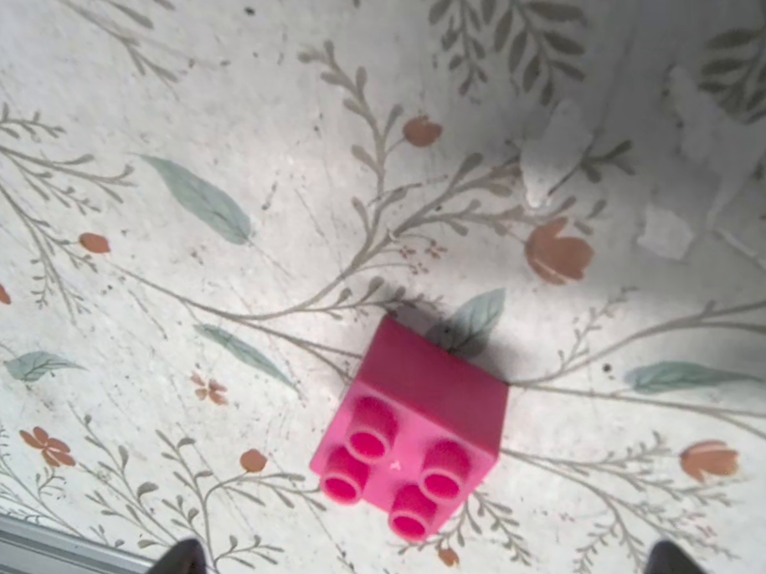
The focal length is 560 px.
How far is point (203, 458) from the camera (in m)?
0.167
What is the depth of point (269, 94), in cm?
10.3
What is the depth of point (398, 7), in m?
0.090
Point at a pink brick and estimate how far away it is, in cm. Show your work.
Pixel: (407, 453)
Edges: (375, 506), (457, 358)
Apparent span = √((457 − 375)² + (506 − 358)²) = 169 px
True span ≈ 3.5 cm
Depth = focal length × true span ÷ apparent span = 560 × 3.5 ÷ 169 = 11.6 cm
